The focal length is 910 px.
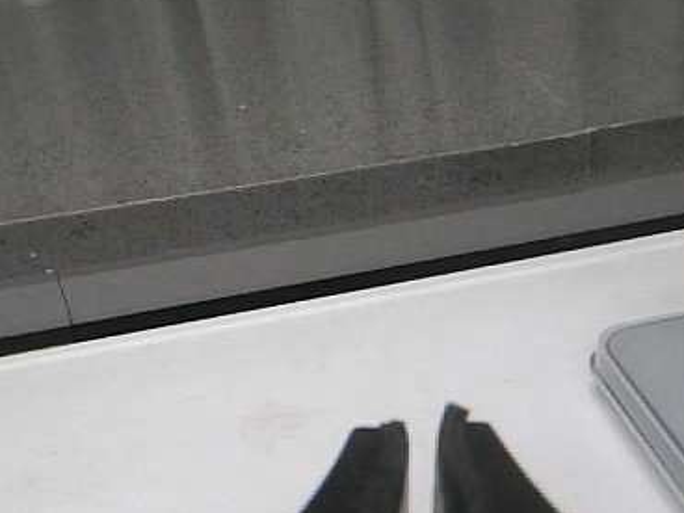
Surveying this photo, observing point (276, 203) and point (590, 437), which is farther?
point (276, 203)

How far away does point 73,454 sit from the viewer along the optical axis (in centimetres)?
53.7

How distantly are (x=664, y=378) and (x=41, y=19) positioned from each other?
0.843m

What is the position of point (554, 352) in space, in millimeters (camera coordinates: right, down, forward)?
(135, 61, 568)

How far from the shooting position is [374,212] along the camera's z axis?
0.632 metres

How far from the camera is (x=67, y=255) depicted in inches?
24.08

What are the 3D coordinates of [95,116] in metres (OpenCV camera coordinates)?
(-0.196, -0.112, 0.756)

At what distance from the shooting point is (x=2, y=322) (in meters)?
0.631

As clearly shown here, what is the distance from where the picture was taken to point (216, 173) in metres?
0.630

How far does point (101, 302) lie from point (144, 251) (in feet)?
0.160

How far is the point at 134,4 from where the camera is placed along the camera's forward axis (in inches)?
42.95

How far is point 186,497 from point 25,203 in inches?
9.41

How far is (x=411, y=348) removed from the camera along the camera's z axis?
1.935 ft

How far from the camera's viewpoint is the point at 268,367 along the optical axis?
58.9 centimetres

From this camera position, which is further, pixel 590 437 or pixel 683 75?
pixel 683 75

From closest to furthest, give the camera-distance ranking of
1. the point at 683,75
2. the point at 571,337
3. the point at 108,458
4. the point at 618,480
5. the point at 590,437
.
the point at 618,480 → the point at 590,437 → the point at 108,458 → the point at 571,337 → the point at 683,75

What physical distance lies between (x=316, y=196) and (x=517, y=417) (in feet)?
0.671

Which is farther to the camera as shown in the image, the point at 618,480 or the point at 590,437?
the point at 590,437

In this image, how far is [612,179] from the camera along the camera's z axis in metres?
0.659

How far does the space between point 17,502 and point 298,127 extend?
0.329 metres

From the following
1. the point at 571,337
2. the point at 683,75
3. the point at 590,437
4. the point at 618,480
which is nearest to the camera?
the point at 618,480

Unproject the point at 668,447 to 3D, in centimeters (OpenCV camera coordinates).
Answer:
(16.1, 9.4, 43.8)

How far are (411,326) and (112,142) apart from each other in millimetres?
270
